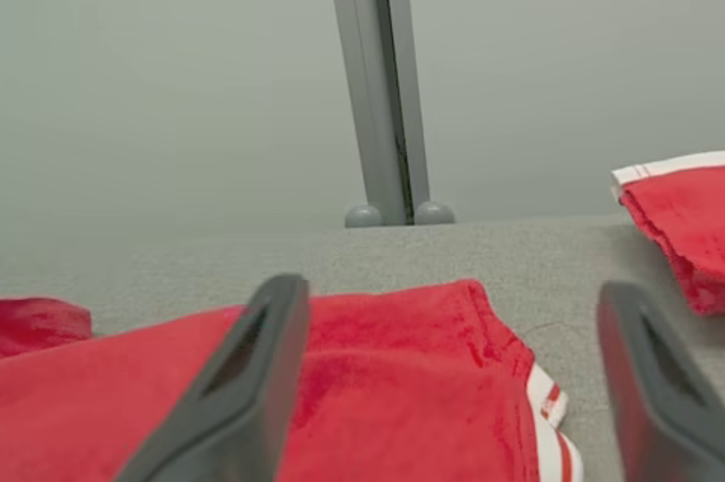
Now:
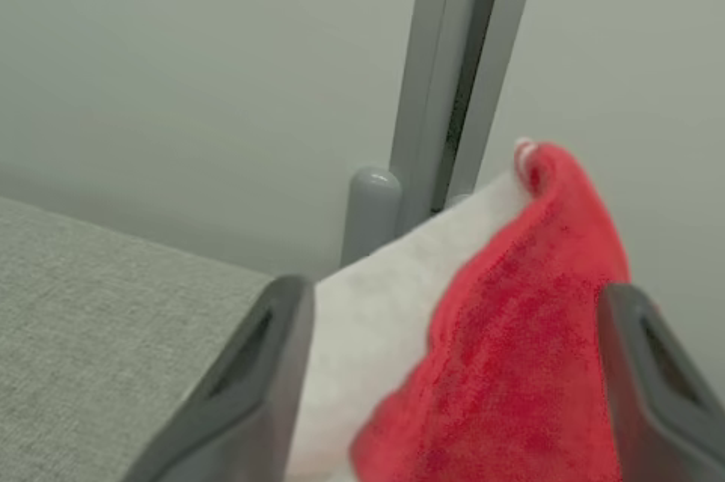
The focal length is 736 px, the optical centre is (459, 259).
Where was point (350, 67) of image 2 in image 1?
[321, 144]
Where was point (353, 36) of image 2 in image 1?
[317, 122]
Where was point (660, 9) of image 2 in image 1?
[499, 31]
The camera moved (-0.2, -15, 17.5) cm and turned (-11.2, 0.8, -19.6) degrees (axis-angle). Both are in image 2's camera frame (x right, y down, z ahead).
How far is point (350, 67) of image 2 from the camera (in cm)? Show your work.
Same point in image 1: (321, 144)
Lens distortion: small
Without the rotation = (321, 144) rotated by (11.2, -0.8, 19.6) degrees = (377, -53)
Parallax in y = -53 - 67 = -120 px
Pixels from centre = -53 - 259 = -312 px
Depth = (focal length · move down - pixels from centre · move ahead) / parallax = (736 · (-15) - (-312) · 17.5) / (-120) = (-11040 - (-5460)) / (-120) = -5580 / (-120) = 46.5 cm
